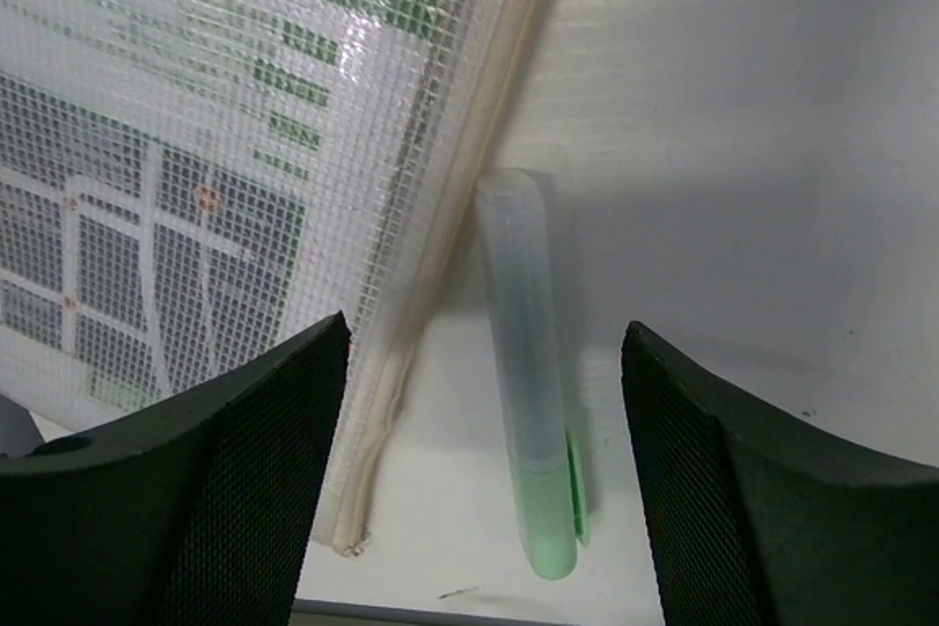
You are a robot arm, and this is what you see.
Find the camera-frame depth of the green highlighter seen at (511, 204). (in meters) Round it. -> 0.15
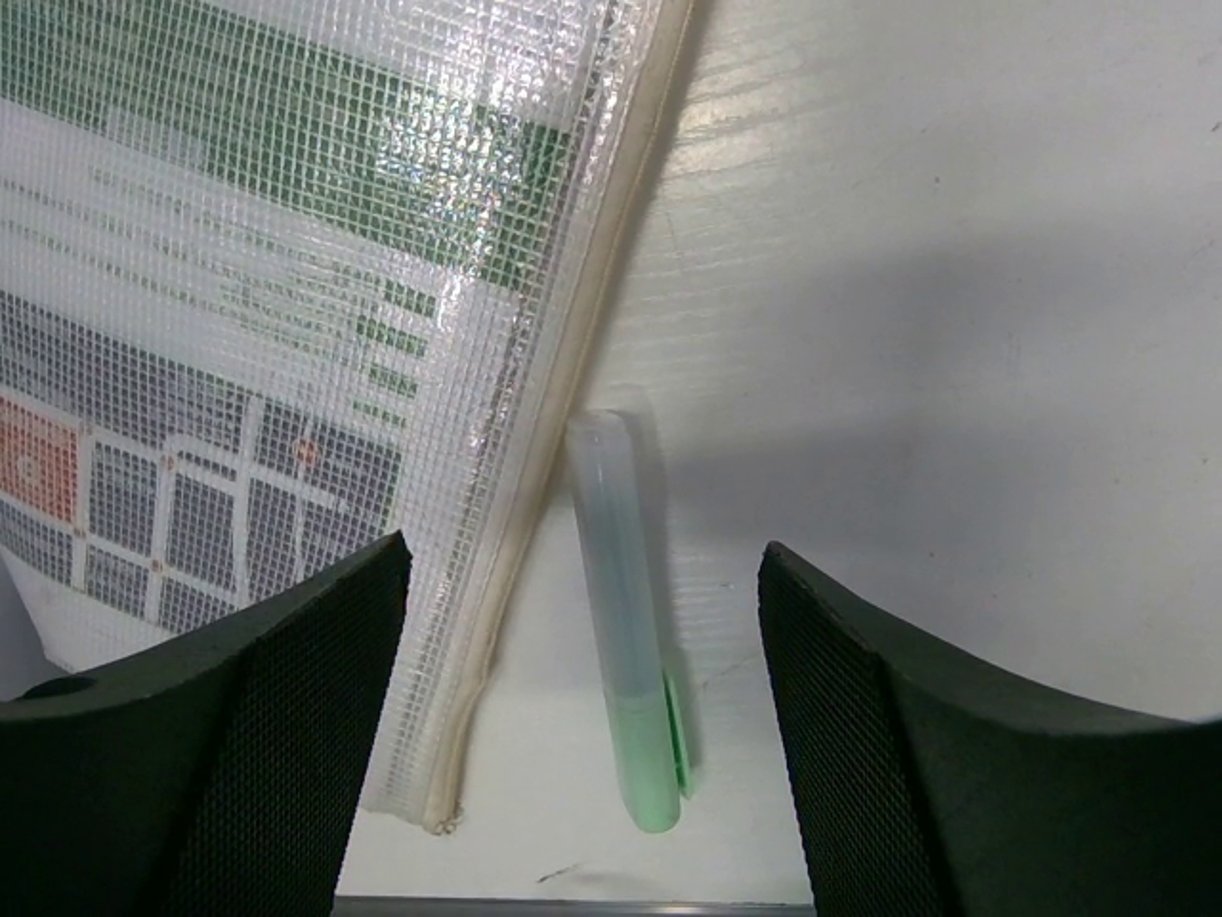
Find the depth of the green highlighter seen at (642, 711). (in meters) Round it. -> 0.20
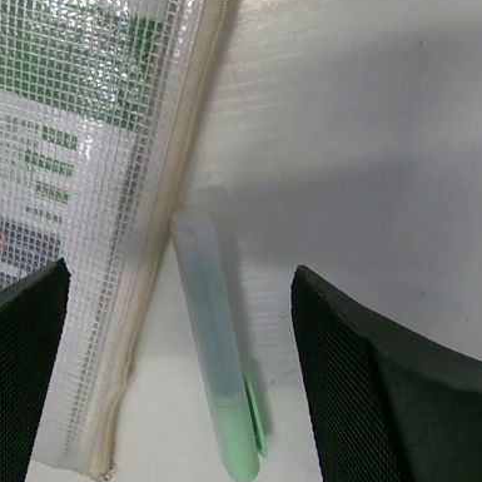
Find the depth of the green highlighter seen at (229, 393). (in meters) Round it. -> 0.19
